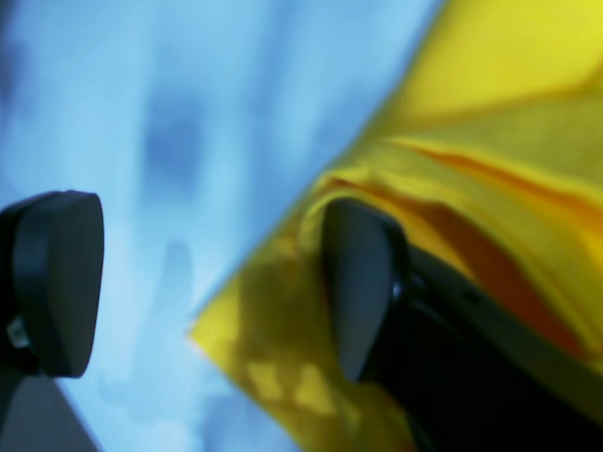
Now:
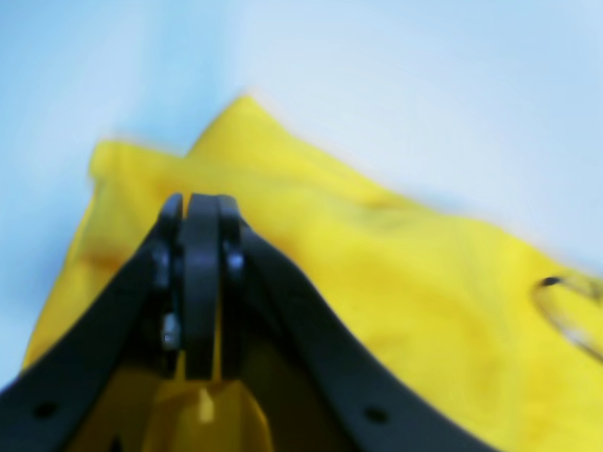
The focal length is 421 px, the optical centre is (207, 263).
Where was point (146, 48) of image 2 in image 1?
out of view
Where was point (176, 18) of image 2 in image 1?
out of view
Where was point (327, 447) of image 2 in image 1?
on the gripper
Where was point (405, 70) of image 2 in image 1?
out of view
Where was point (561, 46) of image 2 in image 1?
out of view
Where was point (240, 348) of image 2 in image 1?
on the gripper
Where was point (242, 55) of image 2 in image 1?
out of view
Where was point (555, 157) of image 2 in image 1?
out of view
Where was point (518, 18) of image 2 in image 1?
out of view
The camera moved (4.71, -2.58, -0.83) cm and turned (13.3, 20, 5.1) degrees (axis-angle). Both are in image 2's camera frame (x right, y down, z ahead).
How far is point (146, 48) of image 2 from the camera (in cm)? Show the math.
Same point in image 1: out of view, so can't triangulate
Estimated depth ≈ 23.4 cm
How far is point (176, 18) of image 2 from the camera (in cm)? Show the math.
Same point in image 1: out of view, so can't triangulate
Estimated depth ≈ 23.5 cm
